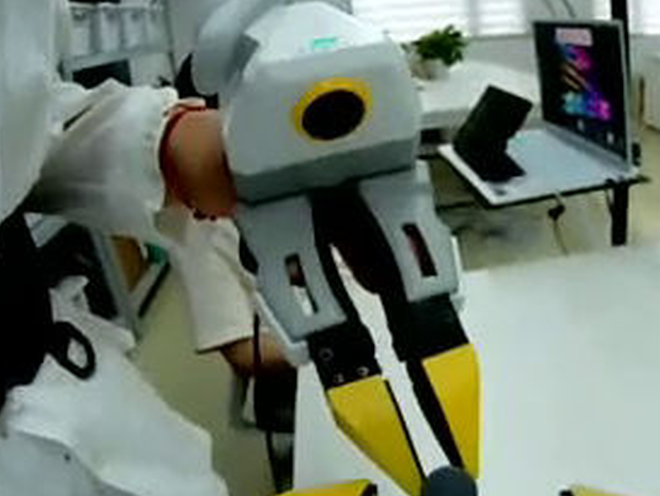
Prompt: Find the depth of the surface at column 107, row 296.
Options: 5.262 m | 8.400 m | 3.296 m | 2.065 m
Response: 2.065 m

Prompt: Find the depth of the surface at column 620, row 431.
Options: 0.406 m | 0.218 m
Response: 0.406 m

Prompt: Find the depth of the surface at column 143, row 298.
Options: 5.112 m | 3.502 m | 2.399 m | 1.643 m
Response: 2.399 m

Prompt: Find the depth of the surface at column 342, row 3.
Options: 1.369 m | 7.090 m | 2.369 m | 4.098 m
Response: 4.098 m

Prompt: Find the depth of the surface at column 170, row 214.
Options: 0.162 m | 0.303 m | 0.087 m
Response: 0.303 m

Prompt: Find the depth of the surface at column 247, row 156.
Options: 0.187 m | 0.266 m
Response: 0.187 m

